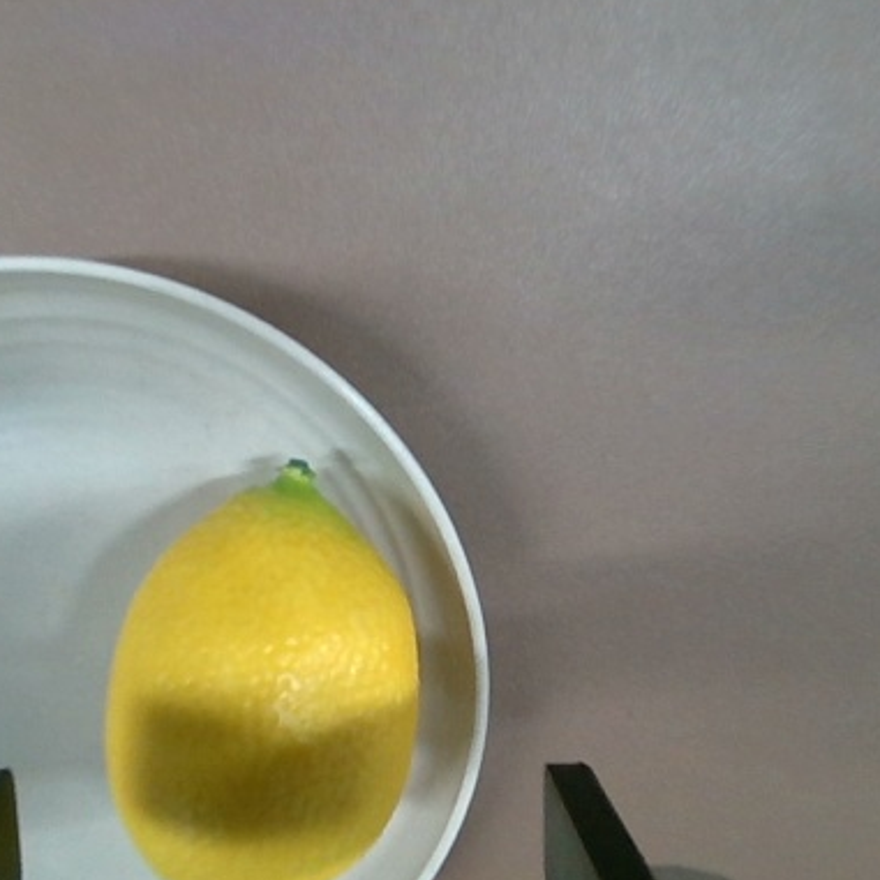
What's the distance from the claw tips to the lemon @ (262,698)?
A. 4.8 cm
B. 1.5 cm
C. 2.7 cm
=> B
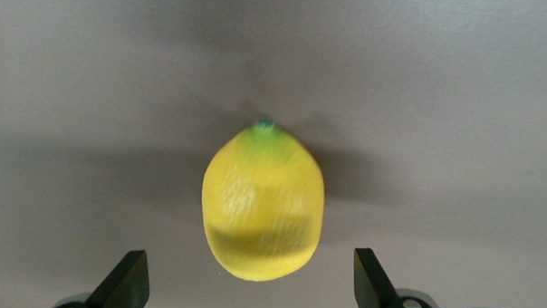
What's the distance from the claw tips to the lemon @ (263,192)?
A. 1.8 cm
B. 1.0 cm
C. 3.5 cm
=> C
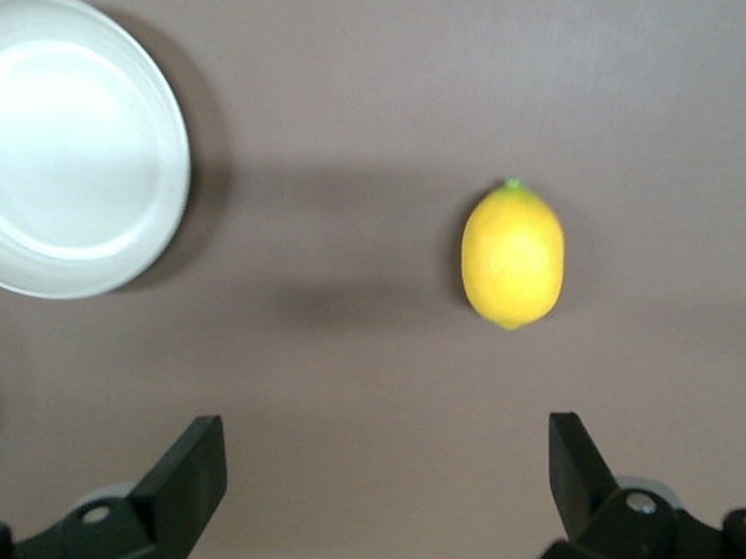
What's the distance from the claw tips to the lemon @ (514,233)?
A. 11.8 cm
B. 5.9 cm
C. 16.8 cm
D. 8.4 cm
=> C
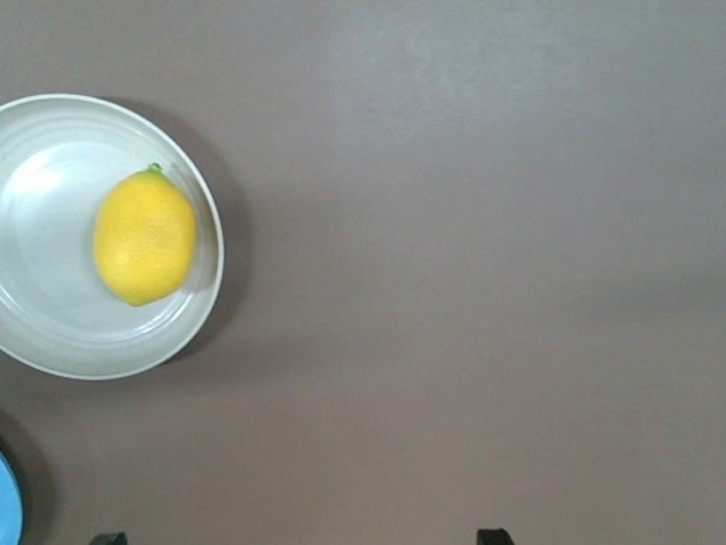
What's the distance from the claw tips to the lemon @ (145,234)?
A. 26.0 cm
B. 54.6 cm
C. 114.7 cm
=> A
